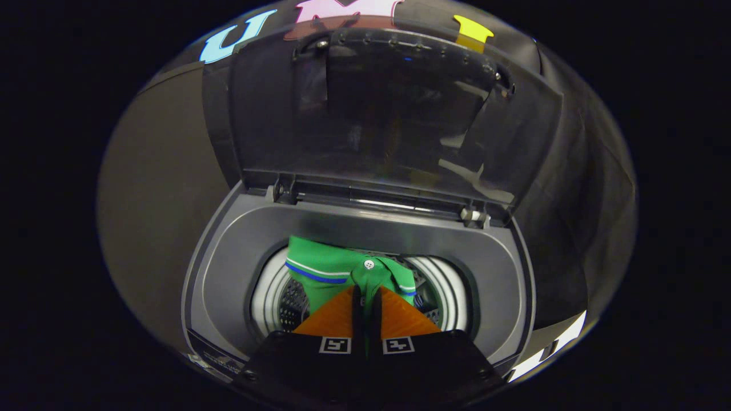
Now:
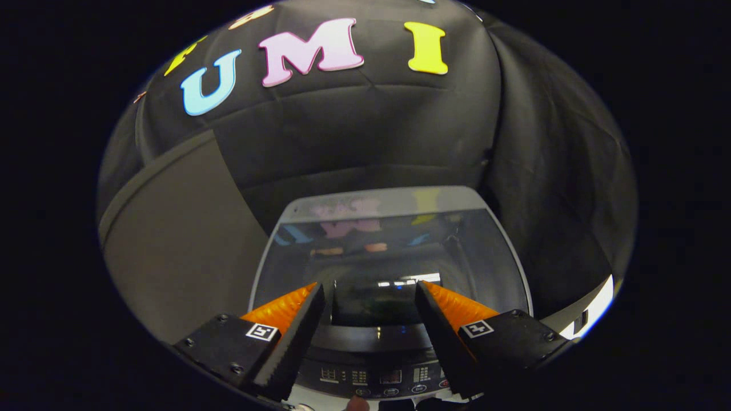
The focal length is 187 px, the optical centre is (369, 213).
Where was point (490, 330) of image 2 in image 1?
on the gripper
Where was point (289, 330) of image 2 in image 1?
on the gripper
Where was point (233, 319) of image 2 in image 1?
on the gripper
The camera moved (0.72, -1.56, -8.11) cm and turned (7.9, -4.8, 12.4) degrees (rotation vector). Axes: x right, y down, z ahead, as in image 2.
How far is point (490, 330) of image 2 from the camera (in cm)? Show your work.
In image 1: it moves with the camera, so can't triangulate
Estimated depth ≈ 5.8 cm
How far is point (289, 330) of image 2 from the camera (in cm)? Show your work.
In image 1: it moves with the camera, so can't triangulate
Estimated depth ≈ 7.5 cm
